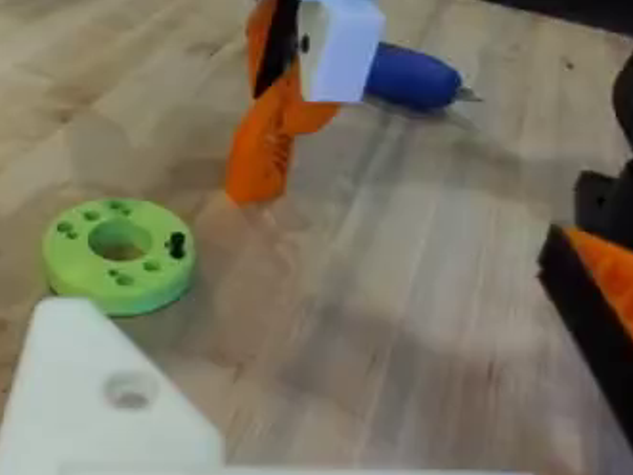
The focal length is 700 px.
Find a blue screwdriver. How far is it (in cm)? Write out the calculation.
Location: (414, 81)
Edges: (415, 112), (433, 56)
Span in the image = √((433 − 415)² + (112 − 56)²) = 59 px
True span ≈ 5.1 cm
Depth = focal length × true span ÷ span in the image = 700 × 5.1 ÷ 59 = 60.5 cm
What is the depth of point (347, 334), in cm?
39.7
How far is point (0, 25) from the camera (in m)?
0.67
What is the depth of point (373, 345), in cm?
39.2
